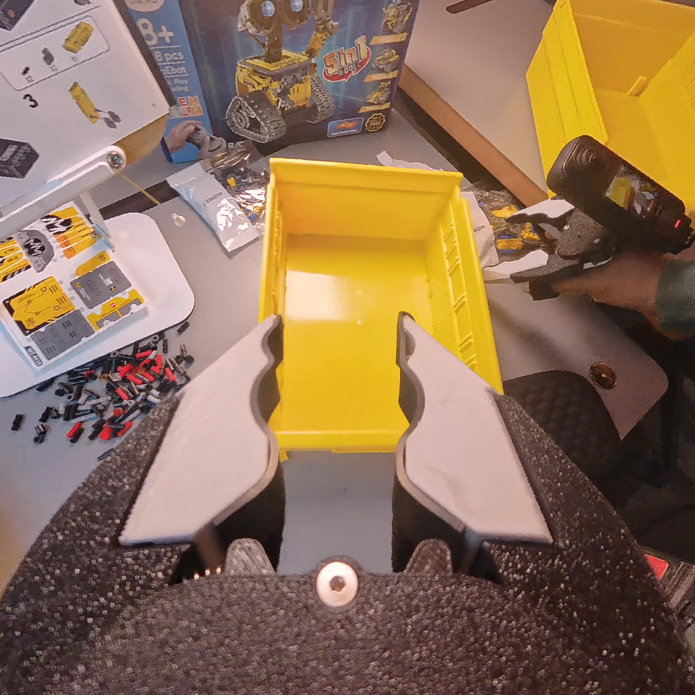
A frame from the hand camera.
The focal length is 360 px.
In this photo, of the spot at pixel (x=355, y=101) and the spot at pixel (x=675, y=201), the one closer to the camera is the spot at pixel (x=675, y=201).
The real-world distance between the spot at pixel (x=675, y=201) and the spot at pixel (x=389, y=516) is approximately 370 millimetres.
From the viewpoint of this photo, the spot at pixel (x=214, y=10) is 359 millimetres away.
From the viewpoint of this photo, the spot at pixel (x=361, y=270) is 464 millimetres away.
